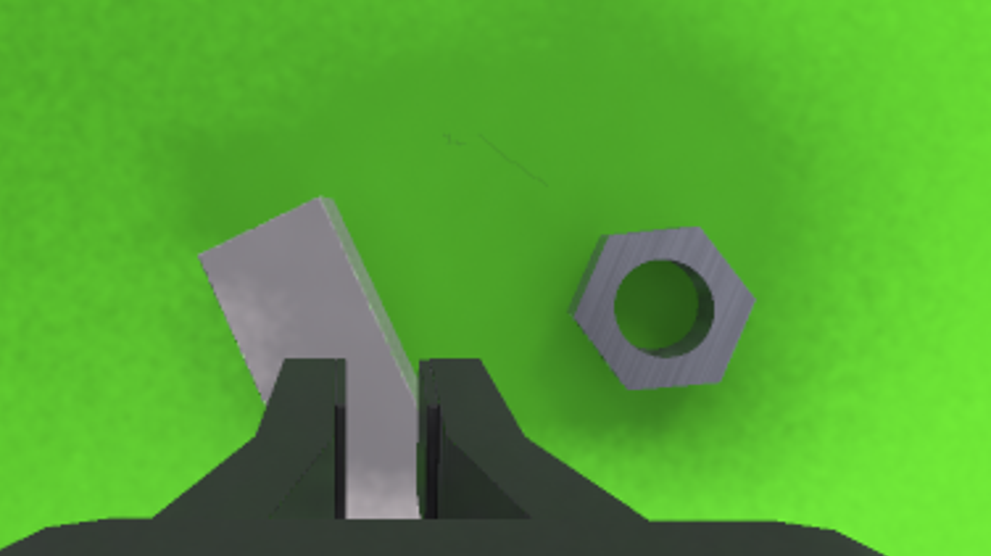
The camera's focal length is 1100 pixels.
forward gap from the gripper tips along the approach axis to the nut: 4.3 cm
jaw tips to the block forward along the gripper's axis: 4.4 cm
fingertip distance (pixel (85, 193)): 9.1 cm
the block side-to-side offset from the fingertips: left 0.8 cm
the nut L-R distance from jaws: right 5.6 cm
